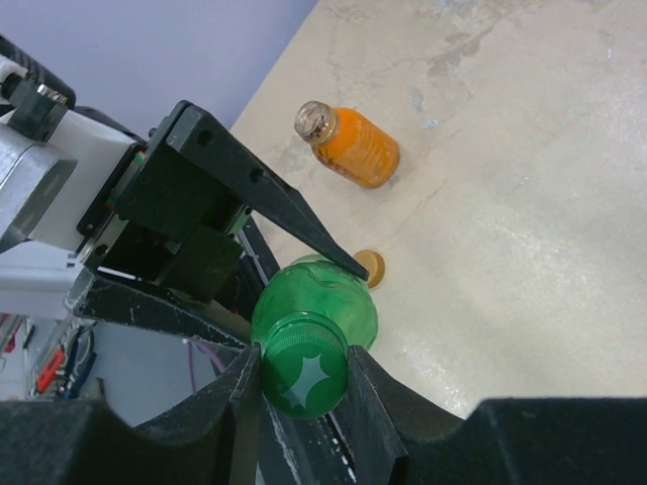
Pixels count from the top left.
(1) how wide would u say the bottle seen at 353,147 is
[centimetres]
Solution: Approximately 5.8 cm
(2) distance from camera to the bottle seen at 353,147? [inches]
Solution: Approximately 16.7 in
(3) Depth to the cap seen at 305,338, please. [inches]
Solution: Approximately 5.1 in
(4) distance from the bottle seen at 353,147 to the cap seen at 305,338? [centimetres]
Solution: Approximately 32.2 cm
